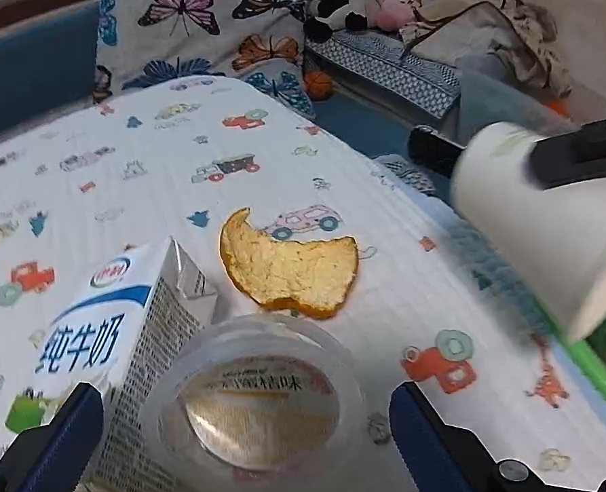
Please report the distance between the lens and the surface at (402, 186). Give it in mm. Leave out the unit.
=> 313
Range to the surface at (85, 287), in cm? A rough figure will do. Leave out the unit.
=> 17
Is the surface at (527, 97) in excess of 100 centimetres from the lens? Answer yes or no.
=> No.
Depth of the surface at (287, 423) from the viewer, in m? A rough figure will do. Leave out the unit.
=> 0.13
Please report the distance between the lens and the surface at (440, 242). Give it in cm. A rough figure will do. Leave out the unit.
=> 26
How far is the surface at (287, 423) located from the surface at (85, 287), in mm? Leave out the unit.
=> 109
